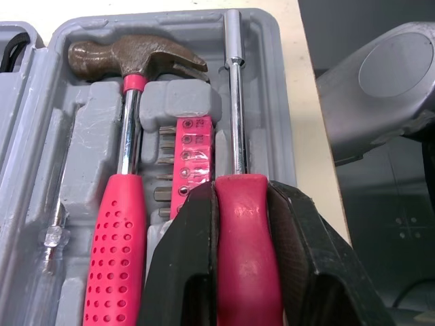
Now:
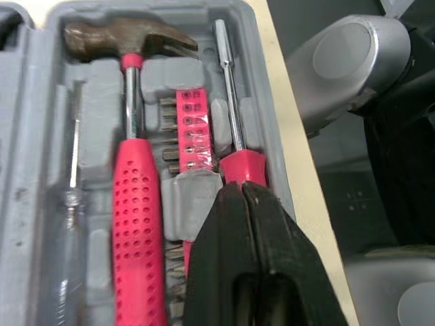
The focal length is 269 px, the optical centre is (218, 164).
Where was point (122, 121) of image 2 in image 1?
[114, 152]
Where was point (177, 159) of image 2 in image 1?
[169, 201]
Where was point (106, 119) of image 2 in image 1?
[96, 149]
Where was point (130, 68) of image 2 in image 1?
[131, 91]
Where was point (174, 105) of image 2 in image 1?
[174, 135]
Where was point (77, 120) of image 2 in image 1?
[69, 149]
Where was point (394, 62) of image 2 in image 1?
out of view
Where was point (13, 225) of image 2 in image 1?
out of view
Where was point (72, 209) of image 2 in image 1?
[49, 250]
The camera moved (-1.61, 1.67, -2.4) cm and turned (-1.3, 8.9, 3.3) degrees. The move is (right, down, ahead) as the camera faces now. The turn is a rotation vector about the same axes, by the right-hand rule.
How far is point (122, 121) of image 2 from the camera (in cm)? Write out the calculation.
Match in image 1: (114, 152)
Lens distortion: small
With the camera's turn undone = (114, 152) rotated by (1.3, -8.9, -3.3) degrees = (62, 152)
Shift in x = 62 - 122 = -60 px
Pixels from centre = 62 - 218 = -156 px
Depth = (focal length × move right - pixels from centre × move ahead) / shift = (269 × (-1.61) - (-156) × (-2.4)) / (-60) = (-433.09 - 374.4) / (-60) = -807.49 / (-60) = 13.5 cm
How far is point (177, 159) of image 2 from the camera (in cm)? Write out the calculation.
Match in image 1: (169, 201)
Lens distortion: small
With the camera's turn undone = (169, 201) rotated by (1.3, -8.9, -3.3) degrees = (127, 200)
Shift in x = 127 - 177 = -50 px
Pixels from centre = 127 - 218 = -91 px
Depth = (focal length × move right - pixels from centre × move ahead) / shift = (269 × (-1.61) - (-91) × (-2.4)) / (-50) = (-433.09 - 218.4) / (-50) = -651.49 / (-50) = 13.0 cm
